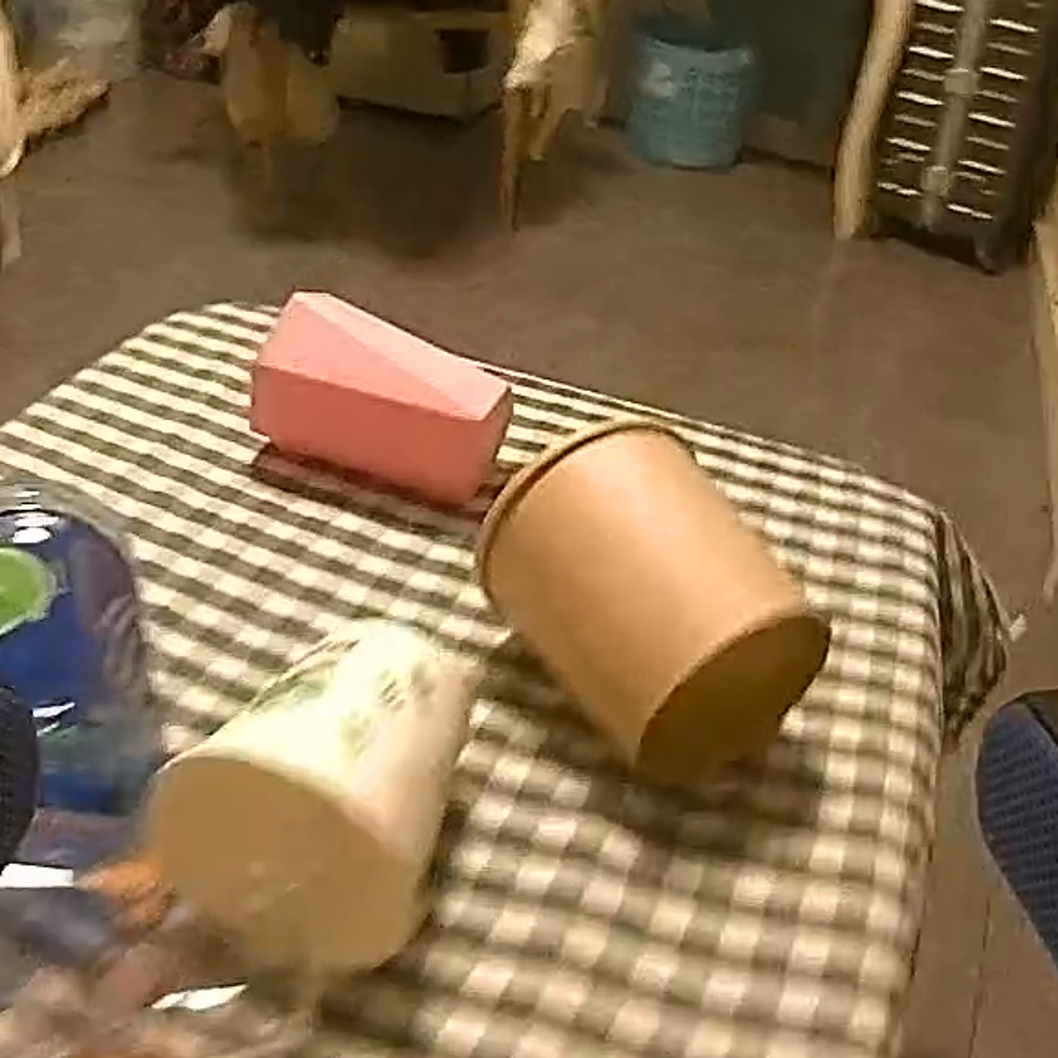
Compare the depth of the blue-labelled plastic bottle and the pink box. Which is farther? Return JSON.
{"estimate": "pink box"}

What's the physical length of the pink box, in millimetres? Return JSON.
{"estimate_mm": 102}

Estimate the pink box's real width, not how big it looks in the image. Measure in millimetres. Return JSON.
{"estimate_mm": 64}

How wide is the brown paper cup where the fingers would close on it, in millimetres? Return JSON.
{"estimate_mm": 74}

